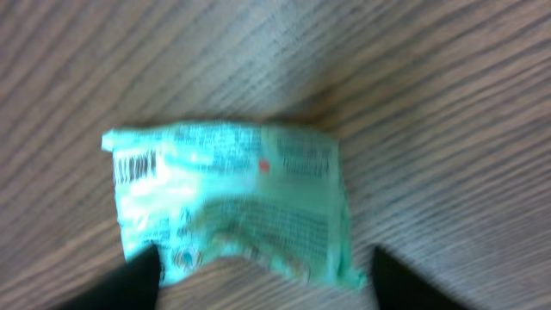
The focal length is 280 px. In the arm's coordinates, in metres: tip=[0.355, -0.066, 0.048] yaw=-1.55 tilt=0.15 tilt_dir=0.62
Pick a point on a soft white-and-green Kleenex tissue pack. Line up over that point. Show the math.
Soft white-and-green Kleenex tissue pack: at (230, 186)
Spot straight below the gripper: (280, 204)
Error right in the image: about -0.025 m
Error up in the image: about 0.005 m
Image right, in the arm's axes = (cos(yaw), sin(yaw)) = (cos(-1.55), sin(-1.55)) = (0.021, -1.000)
Image up, in the arm's axes = (-sin(yaw), cos(yaw)) = (1.000, 0.021)
Move = error right * image right + error up * image up = -0.025 * (0.021, -1.000) + 0.005 * (1.000, 0.021) = (0.004, 0.025) m
Goal = tip + move = (0.355, -0.066) + (0.004, 0.025) = (0.359, -0.041) m
Length of the move = sqrt(0.004^2 + 0.025^2) = 0.025 m
Lined up to begin with (within 0.02 m)? 0.025 >= 0.02, so no
